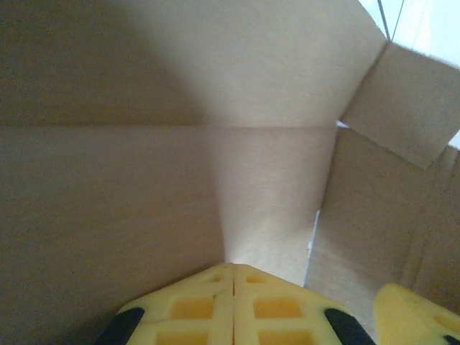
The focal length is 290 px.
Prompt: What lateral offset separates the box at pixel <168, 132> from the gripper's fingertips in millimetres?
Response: Left: 16 millimetres.

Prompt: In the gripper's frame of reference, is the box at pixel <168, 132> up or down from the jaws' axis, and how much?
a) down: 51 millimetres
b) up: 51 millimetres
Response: b)

